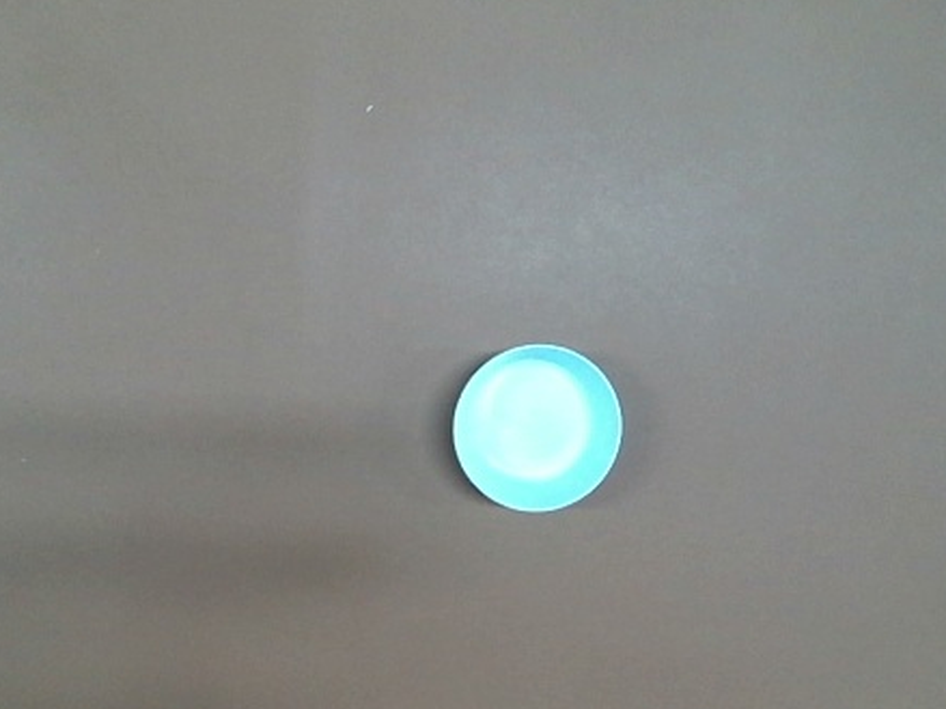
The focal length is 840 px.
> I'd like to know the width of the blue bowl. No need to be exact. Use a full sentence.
Side to side, the width of the blue bowl is about 13cm.
